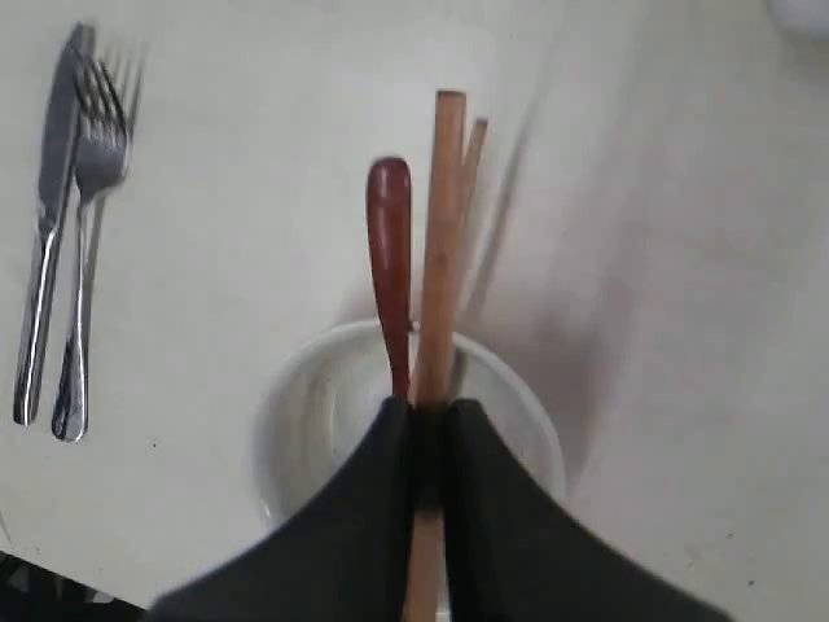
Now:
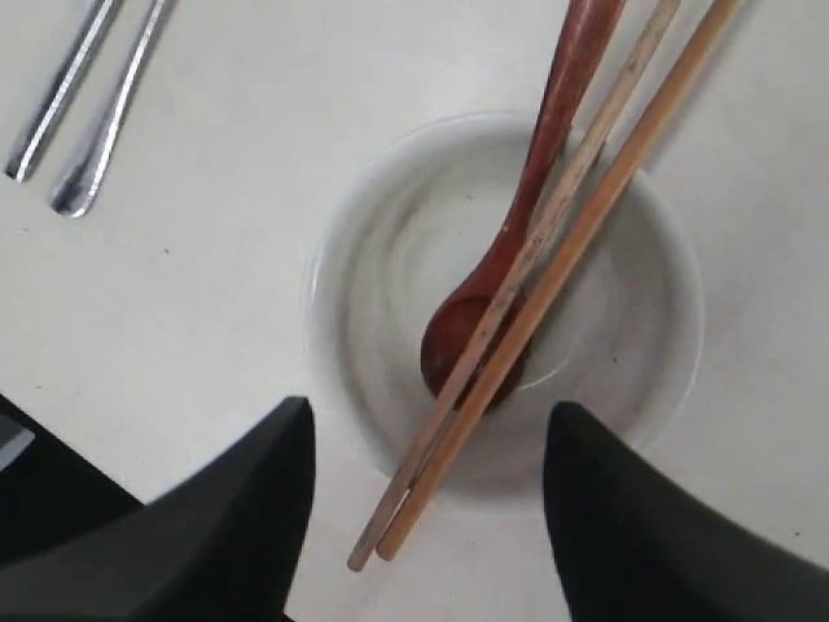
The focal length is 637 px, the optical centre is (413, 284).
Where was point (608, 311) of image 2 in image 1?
[508, 413]
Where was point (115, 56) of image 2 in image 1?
[60, 310]
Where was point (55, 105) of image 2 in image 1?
[30, 361]
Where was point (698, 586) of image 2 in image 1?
on the gripper
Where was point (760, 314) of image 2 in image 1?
[639, 375]
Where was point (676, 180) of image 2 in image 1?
[532, 286]
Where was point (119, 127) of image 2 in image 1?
[84, 363]
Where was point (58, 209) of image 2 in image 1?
[64, 437]
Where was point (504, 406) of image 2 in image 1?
hidden
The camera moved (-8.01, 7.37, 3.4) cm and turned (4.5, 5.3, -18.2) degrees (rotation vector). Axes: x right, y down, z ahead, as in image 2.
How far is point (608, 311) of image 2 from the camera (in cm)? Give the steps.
Match in image 1: (508, 413)
Lens distortion: small
Corrected for the turn = (508, 413) rotated by (-4.5, -5.3, 18.2) degrees = (397, 479)
Shift in x = 397 - 608 = -211 px
Pixels from centre = 397 - 413 = -16 px
Depth = (focal length * move right - pixels from centre * move ahead) / shift = (637 * (-8.01) - (-16) * 3.4) / (-211) = (-5102.37 - (-54.4)) / (-211) = -5047.97 / (-211) = 23.9 cm
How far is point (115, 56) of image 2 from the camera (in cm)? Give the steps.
Match in image 1: (60, 310)
Lens distortion: small
Corrected for the turn = (60, 310) rotated by (-4.5, -5.3, 18.2) degrees = (-18, 234)
Shift in y = 234 - 56 = 178 px
Pixels from centre = 234 - 284 = -50 px
Depth = (focal length * move down - pixels from centre * move ahead) / shift = (637 * 7.37 - (-50) * 3.4) / 178 = (4694.69 - (-170)) / 178 = 4864.69 / 178 = 27.3 cm
